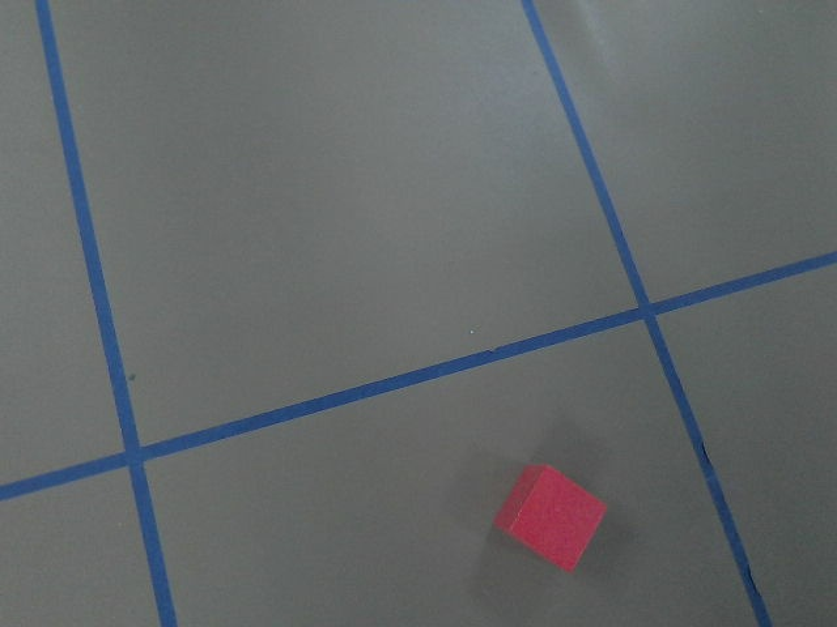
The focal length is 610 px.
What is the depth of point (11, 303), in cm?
43.4
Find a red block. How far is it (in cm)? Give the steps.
Location: (551, 515)
Endpoints: (512, 491), (591, 538)
Span in the image = √((591 - 512)² + (538 - 491)²) = 92 px
True span ≈ 6.1 cm
Depth = focal length × true span / span in the image = 610 × 6.1 / 92 = 40.4 cm
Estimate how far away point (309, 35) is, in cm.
51.0
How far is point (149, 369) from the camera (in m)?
0.436
